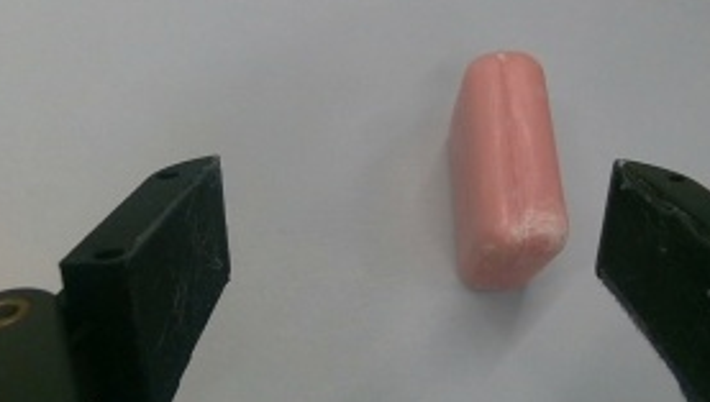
- Give me the range from the camera to the pink block seen at (x=506, y=170). In centimetres, please. Leave out the unit.
= 17.7
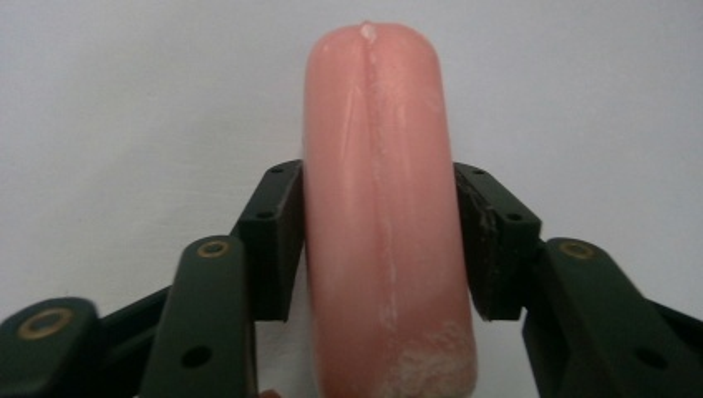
- Give me the range from the camera to the pink sausage seen at (x=382, y=216). In centimetres, please. Leave out the unit.
= 6.5
